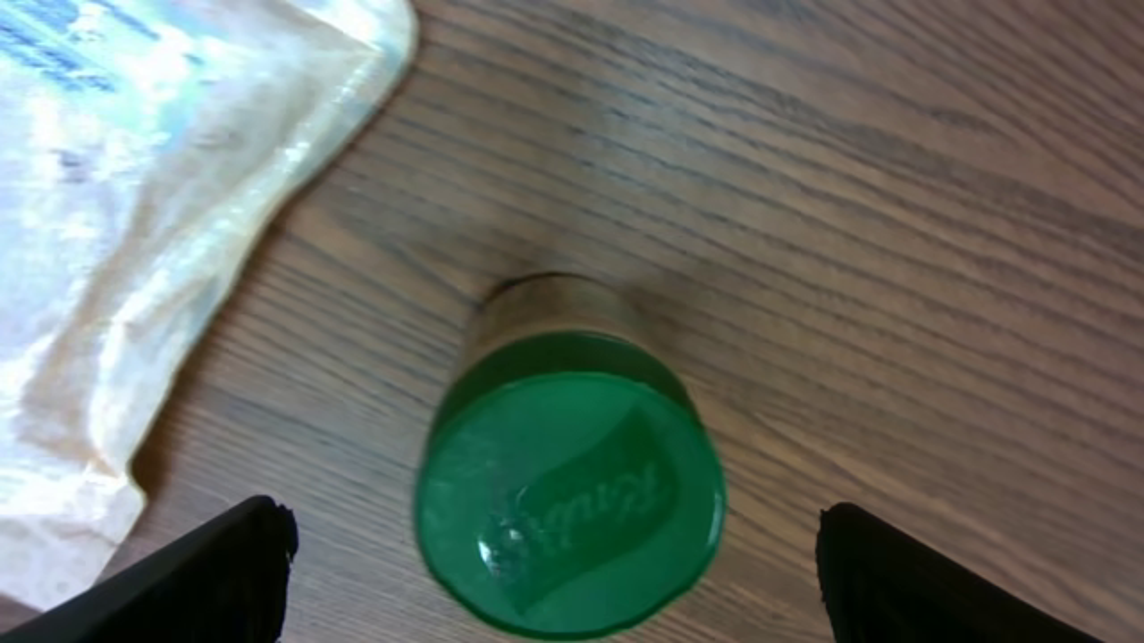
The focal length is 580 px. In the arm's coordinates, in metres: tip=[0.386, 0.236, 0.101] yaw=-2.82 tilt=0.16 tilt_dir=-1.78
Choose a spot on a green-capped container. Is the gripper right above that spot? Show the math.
Green-capped container: at (574, 492)
Going straight down, the gripper lands at: (557, 462)
Error right in the image ≈ 0.003 m
Error up in the image ≈ -0.006 m
Image right, in the arm's axes = (cos(yaw), sin(yaw)) = (cos(-2.82), sin(-2.82)) = (-0.949, -0.316)
Image up, in the arm's axes = (-sin(yaw), cos(yaw)) = (0.316, -0.949)
Move = error right · image right + error up · image up = 0.003 · (-0.949, -0.316) + (-0.006) · (0.316, -0.949) = (-0.005, 0.005) m
New position = tip + move = (0.386, 0.236) + (-0.005, 0.005) = (0.381, 0.241) m
Length of the move = √((-0.005)² + 0.005²) = 0.007 m
Lined up (within 0.02 m)? 0.007 < 0.02, so yes
